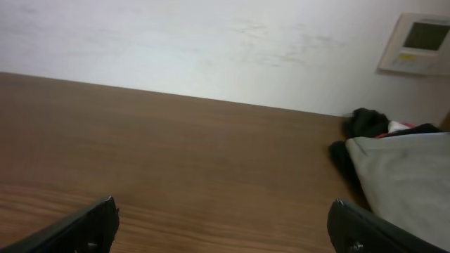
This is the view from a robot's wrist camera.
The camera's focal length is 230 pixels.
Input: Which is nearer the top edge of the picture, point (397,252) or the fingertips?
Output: the fingertips
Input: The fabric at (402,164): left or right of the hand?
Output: right
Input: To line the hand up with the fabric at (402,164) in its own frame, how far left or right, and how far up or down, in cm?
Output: 29.6 right and 14.3 down
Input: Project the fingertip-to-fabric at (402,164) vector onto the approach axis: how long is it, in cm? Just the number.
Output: 24.4
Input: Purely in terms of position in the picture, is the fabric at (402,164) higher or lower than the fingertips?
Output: higher
